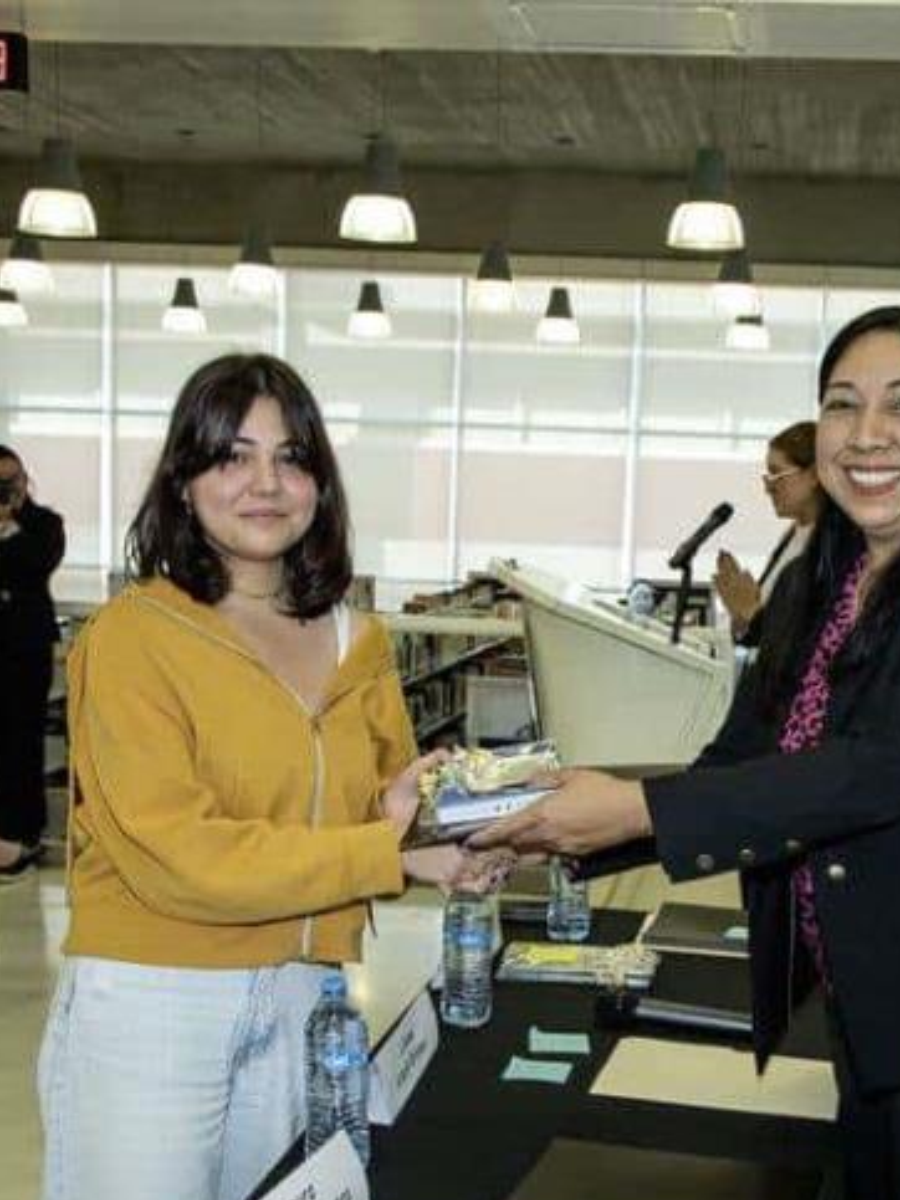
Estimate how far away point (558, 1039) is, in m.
2.258
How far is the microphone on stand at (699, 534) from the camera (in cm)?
474.4
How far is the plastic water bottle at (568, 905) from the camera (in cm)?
292.0
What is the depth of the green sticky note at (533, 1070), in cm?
213.7
